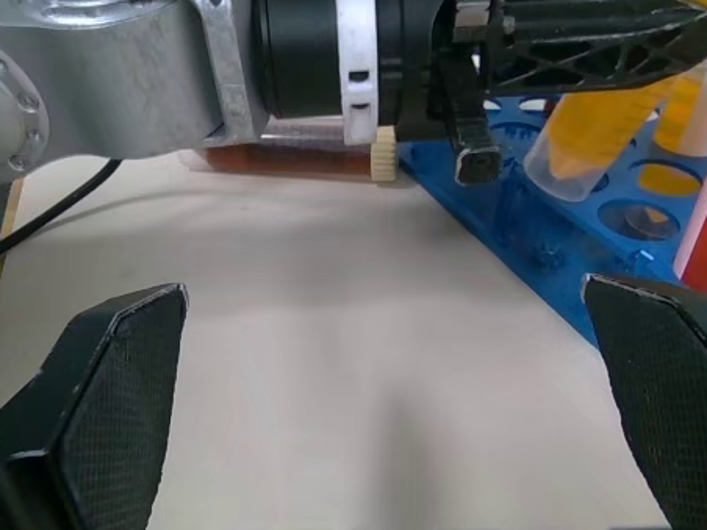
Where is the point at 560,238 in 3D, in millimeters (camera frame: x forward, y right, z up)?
(235, 77, 10)

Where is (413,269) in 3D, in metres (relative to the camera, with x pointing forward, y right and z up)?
(0.263, 0.025, -0.002)

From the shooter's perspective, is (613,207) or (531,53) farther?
(613,207)

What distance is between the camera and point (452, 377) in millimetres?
216

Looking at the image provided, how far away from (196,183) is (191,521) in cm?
18.8

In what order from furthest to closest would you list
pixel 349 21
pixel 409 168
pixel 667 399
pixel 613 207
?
pixel 409 168, pixel 613 207, pixel 349 21, pixel 667 399

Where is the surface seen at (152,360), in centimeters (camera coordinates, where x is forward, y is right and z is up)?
(8.5, -2.8, -1.3)

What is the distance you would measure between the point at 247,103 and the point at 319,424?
10.3cm

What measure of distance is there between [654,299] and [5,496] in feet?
0.262

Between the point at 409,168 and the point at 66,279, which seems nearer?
the point at 66,279

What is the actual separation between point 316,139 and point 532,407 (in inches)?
6.93

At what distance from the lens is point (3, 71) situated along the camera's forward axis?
153 mm

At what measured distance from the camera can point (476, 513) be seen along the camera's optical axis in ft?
0.577

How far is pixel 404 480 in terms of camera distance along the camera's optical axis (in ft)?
0.607

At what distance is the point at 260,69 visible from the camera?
0.173 metres

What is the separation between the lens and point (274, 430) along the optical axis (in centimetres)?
19.9

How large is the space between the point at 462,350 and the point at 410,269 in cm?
5.0

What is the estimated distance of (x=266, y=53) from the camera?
0.168 meters

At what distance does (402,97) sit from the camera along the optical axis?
177mm

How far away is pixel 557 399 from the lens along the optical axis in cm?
20.9

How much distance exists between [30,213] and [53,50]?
18.4 cm

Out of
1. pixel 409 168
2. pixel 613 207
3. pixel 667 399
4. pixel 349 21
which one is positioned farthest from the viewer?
pixel 409 168

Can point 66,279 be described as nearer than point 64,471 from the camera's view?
No
